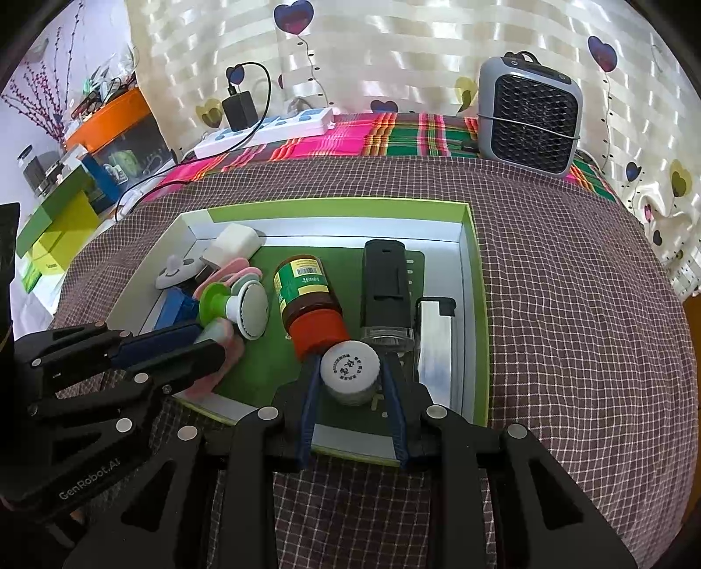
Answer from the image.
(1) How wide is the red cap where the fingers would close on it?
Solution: 26mm.
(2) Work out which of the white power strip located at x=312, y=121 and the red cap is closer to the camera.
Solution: The red cap.
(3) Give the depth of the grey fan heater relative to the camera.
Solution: 170mm.
